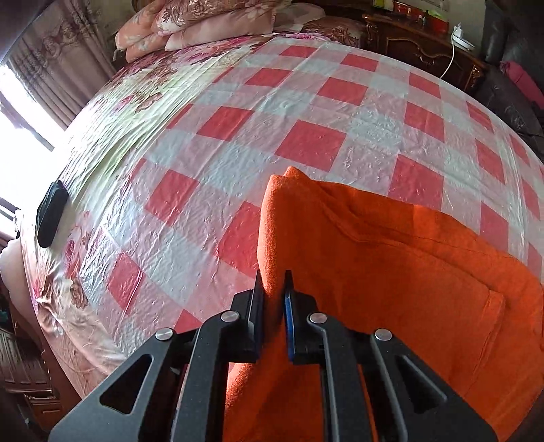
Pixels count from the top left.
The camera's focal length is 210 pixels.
In this image, the depth of the bed at (306, 142) is roughly 198 millimeters.
In this image, the depth of the point at (186, 329) is roughly 156 millimeters.
In this image, the depth of the point at (393, 162) is roughly 174 millimeters.
In this image, the depth of the point at (165, 195) is roughly 209 millimeters.
